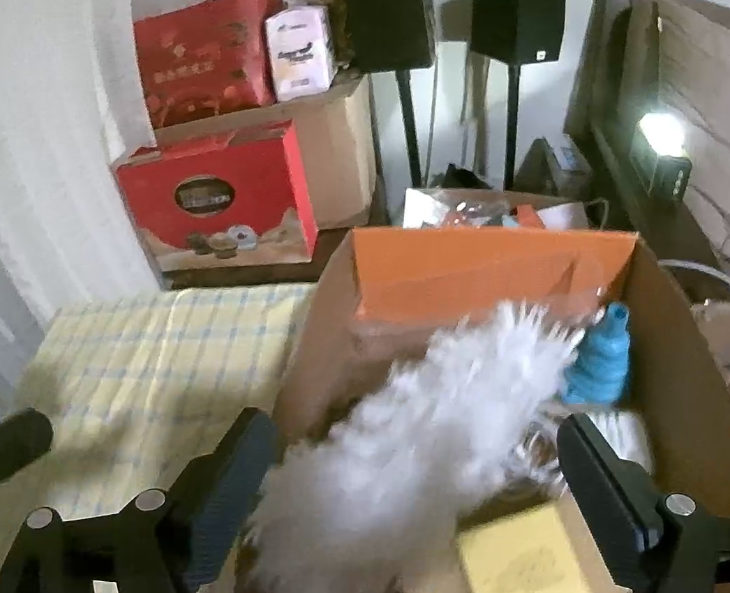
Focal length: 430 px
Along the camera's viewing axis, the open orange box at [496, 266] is 328 millimeters out.
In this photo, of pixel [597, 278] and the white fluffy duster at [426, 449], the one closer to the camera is the white fluffy duster at [426, 449].
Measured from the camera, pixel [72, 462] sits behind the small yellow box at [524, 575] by 152 millimeters.
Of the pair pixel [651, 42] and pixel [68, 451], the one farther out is pixel [651, 42].
